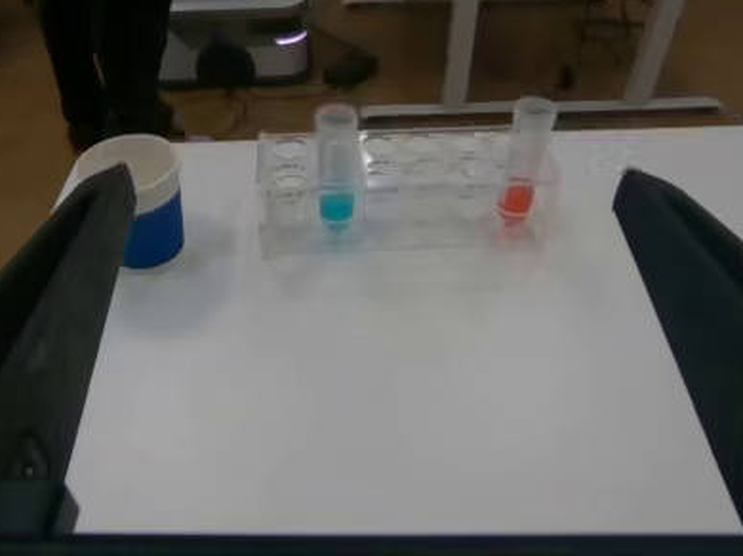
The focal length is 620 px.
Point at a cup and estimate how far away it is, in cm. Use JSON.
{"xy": [143, 153], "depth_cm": 47.8}
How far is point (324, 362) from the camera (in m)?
0.431
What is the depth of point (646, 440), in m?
0.383
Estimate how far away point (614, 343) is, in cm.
44.0
